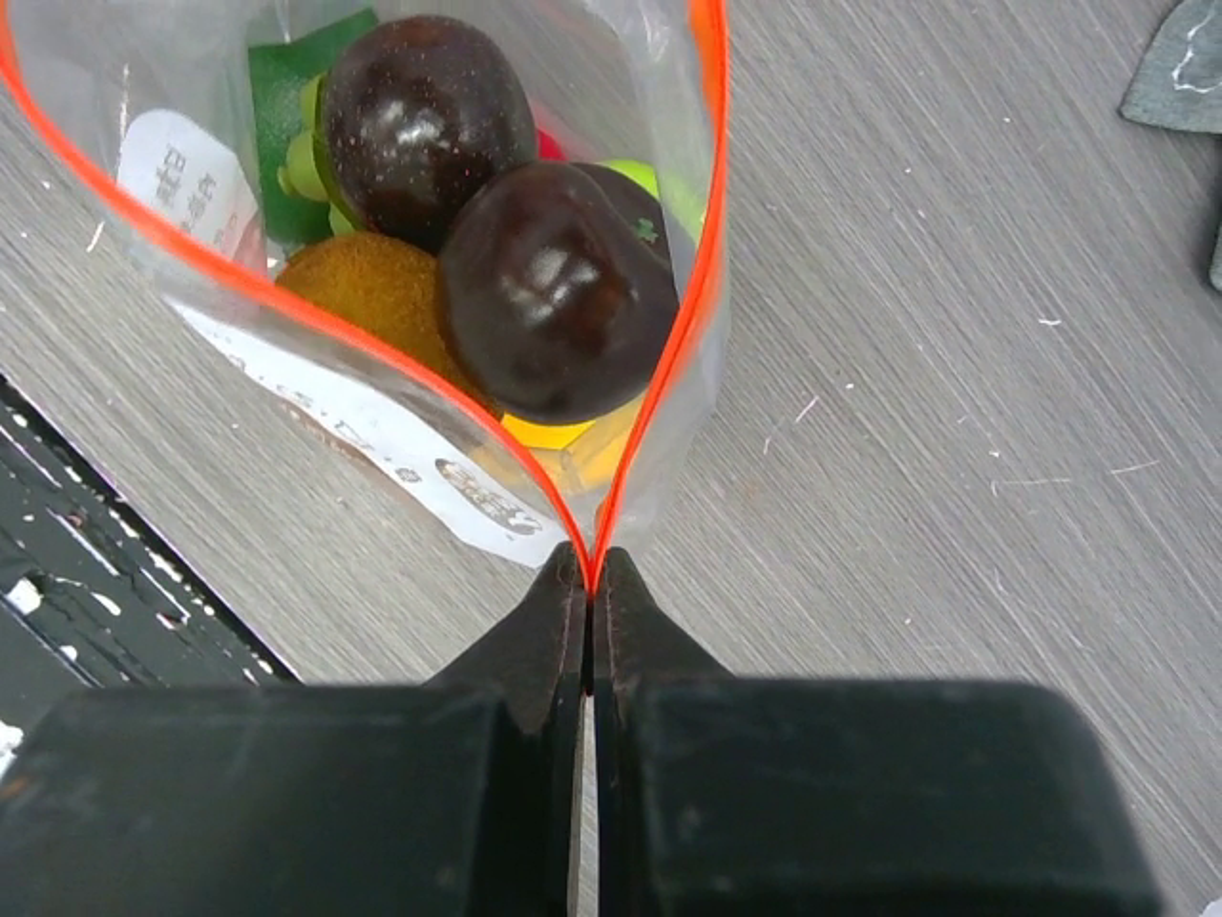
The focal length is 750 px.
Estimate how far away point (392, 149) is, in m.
0.19
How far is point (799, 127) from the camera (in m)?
0.35
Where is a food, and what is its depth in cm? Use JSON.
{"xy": [426, 119], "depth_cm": 18.6}
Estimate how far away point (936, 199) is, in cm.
36.5
